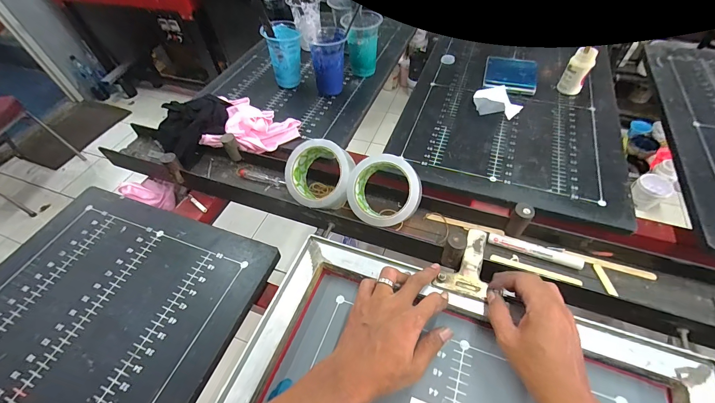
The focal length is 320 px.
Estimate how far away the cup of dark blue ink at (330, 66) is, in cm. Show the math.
Opposite edges: (329, 26), (325, 96)
True size across the view ≈ 15.2 cm
Apparent size = √((329 − 325)² + (96 − 26)²) = 70 px
Distance from the camera = focal length × true size / apparent size = 320 × 15.2 / 70 = 69.5 cm
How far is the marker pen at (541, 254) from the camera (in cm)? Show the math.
Opposite edges: (488, 236), (584, 265)
True size across the view ≈ 13.4 cm
Apparent size = √((584 − 488)² + (265 − 236)²) = 100 px
Distance from the camera = focal length × true size / apparent size = 320 × 13.4 / 100 = 42.9 cm
